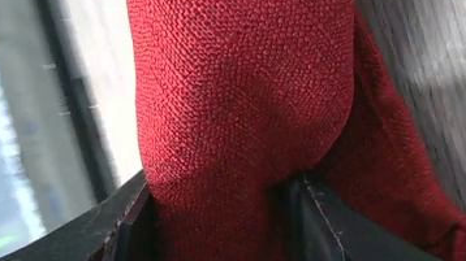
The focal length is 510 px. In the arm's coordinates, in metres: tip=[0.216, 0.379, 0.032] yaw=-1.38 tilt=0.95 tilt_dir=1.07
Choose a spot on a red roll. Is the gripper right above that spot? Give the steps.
Red roll: pixel (231, 39)
Spot straight below the gripper: (275, 160)
Offset right in the picture ≈ 0.029 m (measured in the arm's xy plane; from this camera angle, the point appears left of the landing spot)
Offset up in the picture ≈ 0.047 m
Picture right, in the arm's axes = (cos(yaw), sin(yaw)) = (cos(-1.38), sin(-1.38)) = (0.190, -0.982)
Picture up, in the arm's axes = (-sin(yaw), cos(yaw)) = (0.982, 0.190)
Move = offset right × picture right + offset up × picture up = 0.029 × (0.190, -0.982) + 0.047 × (0.982, 0.190) = (0.052, -0.020) m
Goal = tip + move = (0.216, 0.379) + (0.052, -0.020) = (0.268, 0.359) m
Length of the move = √(0.052² + (-0.020)²) = 0.056 m
Lined up (within 0.02 m)? 0.056 ≥ 0.02, so no
